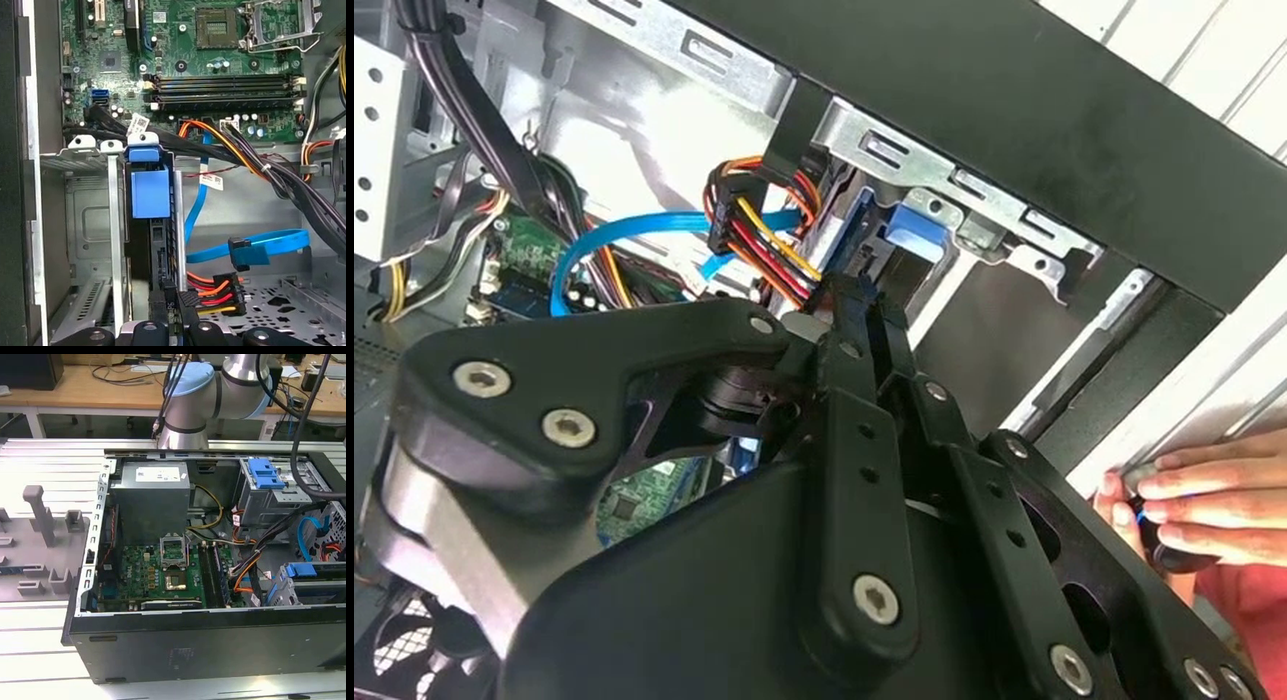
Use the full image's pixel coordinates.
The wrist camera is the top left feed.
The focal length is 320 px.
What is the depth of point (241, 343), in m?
0.109
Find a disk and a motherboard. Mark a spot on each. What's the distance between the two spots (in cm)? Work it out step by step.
Disk: pixel (149, 192), depth ≈ 18.0 cm
Motherboard: pixel (216, 35), depth ≈ 32.4 cm
Offset across the image ≈ 17.1 cm
Depth offset = 32.4 - 18.0 = 14.4 cm
Straight-line distance = sqrt(offset across the image^2 + depth offset^2) = sqrt(17.1^2 + 14.4^2) = 22.4 cm
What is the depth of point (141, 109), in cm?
32.0
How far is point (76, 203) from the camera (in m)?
0.331
